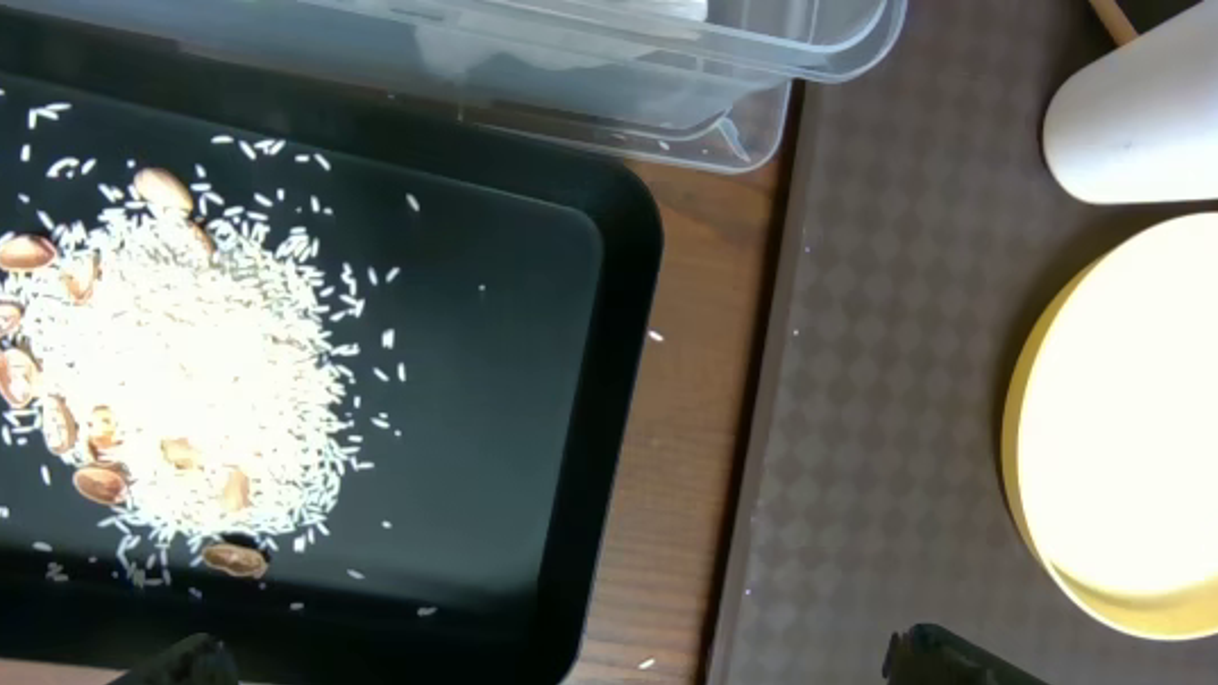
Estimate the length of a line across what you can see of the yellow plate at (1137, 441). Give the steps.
Actual span ≈ 17.7 cm
Edge pixels: (1139, 234), (1139, 636)
Span in the image = 636 − 234 = 402 px
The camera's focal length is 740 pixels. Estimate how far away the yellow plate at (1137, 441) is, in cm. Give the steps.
Distance = focal length × actual span ÷ span in the image = 740 × 17.7 ÷ 402 = 32.6 cm
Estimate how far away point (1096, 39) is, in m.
0.309
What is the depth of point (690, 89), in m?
0.235
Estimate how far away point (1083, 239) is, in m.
0.317
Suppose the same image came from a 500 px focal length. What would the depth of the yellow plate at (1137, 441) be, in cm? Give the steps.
Distance = focal length × actual span ÷ span in the image = 500 × 17.7 ÷ 402 = 22.0 cm
